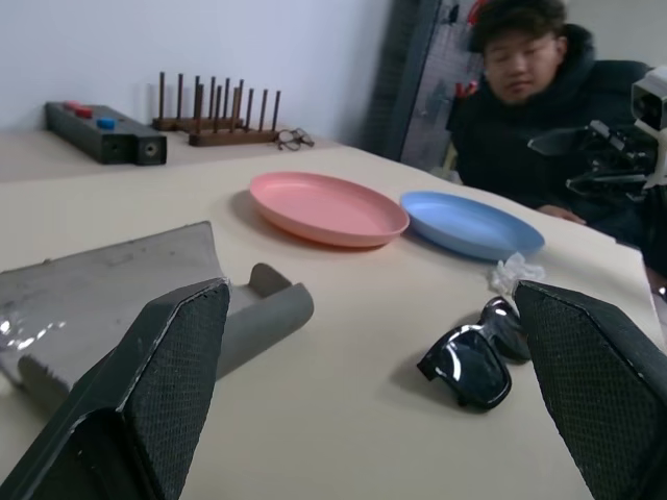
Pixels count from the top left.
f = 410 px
Pixel column 138, row 131 sits 547 millimeters from the camera.
Seen from the camera, pixel column 528, row 267 lies at a depth of 476 millimeters.
A string stretched from pixel column 288, row 319 to pixel column 193, row 269 would measure 93 millimeters.
The range from the camera to pixel column 193, row 269 is 312 millimeters.
Subtracting the depth of pixel column 240, row 364 from that of pixel column 649, row 145 gives 141 millimeters.
Given pixel column 236, row 218 and pixel column 288, row 319, the farther one from the lens is pixel column 236, row 218.
